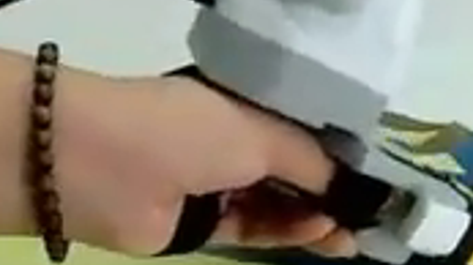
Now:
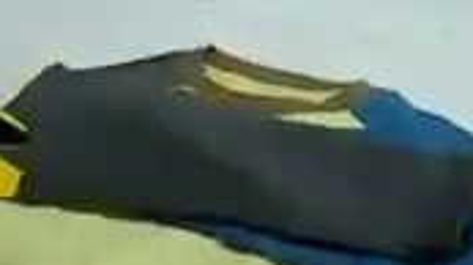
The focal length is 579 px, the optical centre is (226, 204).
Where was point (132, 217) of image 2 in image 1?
[243, 256]
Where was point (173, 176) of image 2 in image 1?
hidden
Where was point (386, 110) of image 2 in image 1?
out of view
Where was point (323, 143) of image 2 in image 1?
hidden
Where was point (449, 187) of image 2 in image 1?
out of view
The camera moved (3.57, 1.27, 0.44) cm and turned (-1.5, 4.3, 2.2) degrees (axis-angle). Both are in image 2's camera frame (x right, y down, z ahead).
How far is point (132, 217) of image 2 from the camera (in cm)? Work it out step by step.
In image 1: (243, 256)
Lens distortion: small
Corrected for the turn = (243, 256) rotated by (1.5, -4.3, -2.2) degrees = (201, 241)
Disparity in x = 201 − 132 = 69 px
Pixels from centre = 201 − 226 = -25 px
Depth = (focal length × move right − pixels from centre × move ahead) ÷ disparity = (579 × 3.57 − (-25) × 0.44) ÷ 69 = (2067.03 − (-11)) ÷ 69 = 2078.03 ÷ 69 = 30.1 cm
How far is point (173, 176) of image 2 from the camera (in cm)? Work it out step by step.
In image 1: hidden, so can't triangulate
Depth ≈ 31.4 cm
